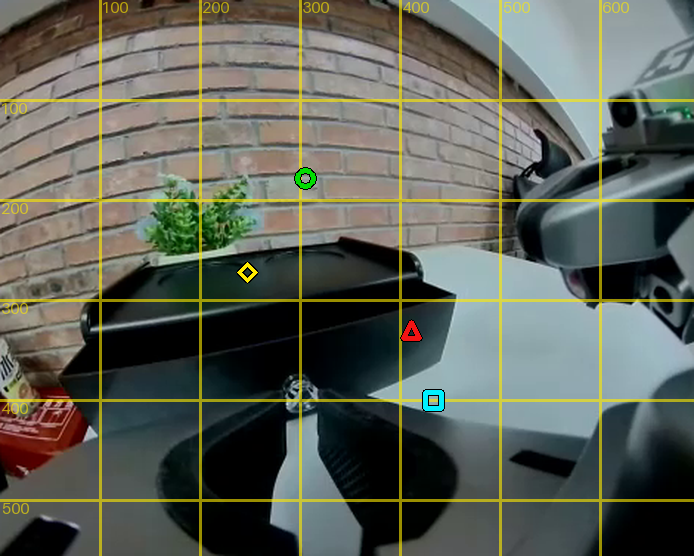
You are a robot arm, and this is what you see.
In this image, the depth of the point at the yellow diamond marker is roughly 18.1 centimetres.
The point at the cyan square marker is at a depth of 15.2 centimetres.
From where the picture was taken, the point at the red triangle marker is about 15.3 centimetres away.
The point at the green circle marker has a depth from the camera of 44.0 centimetres.
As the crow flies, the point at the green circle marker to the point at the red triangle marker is 39.8 centimetres.
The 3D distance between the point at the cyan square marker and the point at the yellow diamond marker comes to 18.0 centimetres.
